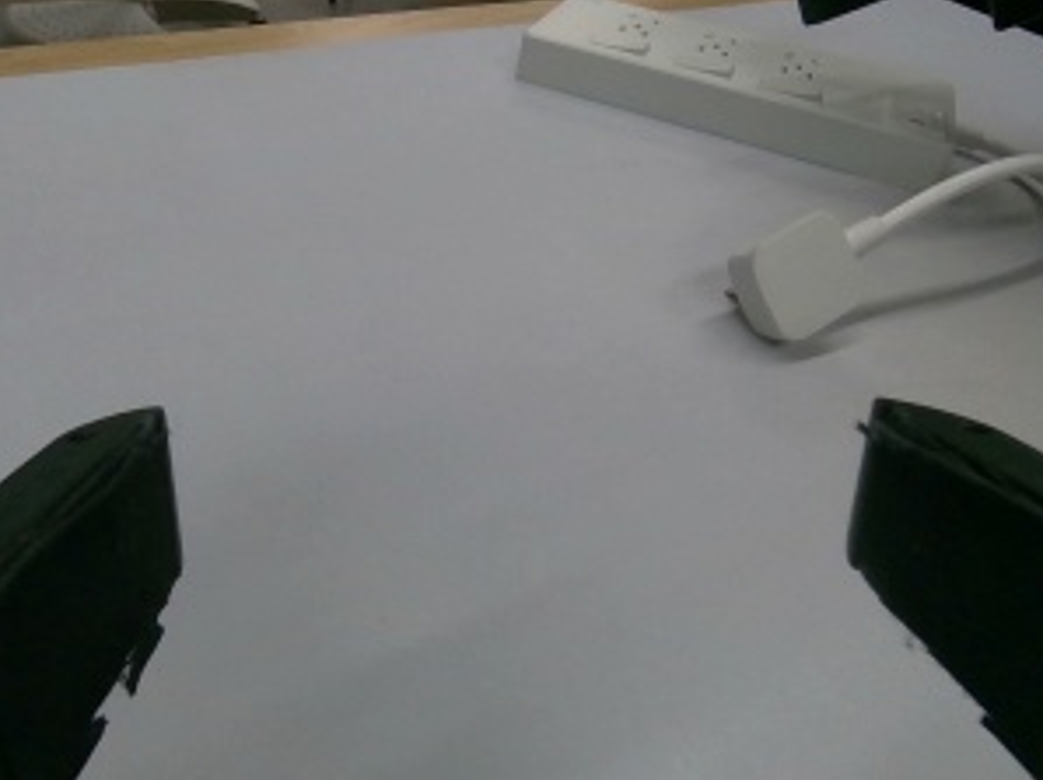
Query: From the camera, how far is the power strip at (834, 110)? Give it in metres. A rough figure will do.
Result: 0.36
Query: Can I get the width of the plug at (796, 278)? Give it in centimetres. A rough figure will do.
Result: 4
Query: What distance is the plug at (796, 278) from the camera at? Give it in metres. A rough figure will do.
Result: 0.25
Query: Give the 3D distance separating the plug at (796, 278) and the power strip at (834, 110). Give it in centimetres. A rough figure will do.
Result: 16
